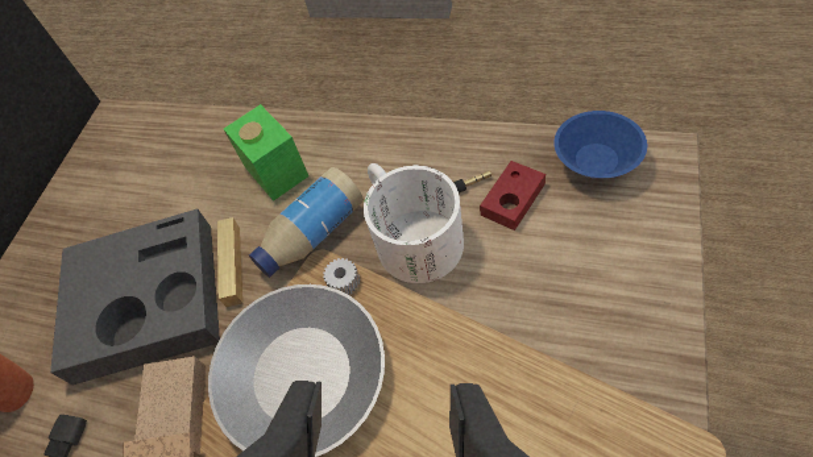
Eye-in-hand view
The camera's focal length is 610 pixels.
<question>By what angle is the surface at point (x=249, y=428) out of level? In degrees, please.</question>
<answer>36</answer>
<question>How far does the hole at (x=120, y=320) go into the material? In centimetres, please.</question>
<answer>3.3</answer>
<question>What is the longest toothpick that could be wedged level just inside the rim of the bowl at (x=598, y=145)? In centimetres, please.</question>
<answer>7.5</answer>
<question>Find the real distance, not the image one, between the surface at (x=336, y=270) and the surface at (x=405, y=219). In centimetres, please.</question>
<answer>9.0</answer>
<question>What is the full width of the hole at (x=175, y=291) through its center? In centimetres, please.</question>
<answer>4.2</answer>
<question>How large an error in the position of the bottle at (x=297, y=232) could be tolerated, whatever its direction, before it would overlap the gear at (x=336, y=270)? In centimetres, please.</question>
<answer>2.4</answer>
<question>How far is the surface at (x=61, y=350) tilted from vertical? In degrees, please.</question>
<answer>90</answer>
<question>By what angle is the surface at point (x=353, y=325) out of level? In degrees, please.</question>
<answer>36</answer>
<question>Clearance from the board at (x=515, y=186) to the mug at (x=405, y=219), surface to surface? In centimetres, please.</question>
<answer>2.4</answer>
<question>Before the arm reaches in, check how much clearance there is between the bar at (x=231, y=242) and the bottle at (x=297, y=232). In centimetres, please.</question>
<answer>1.8</answer>
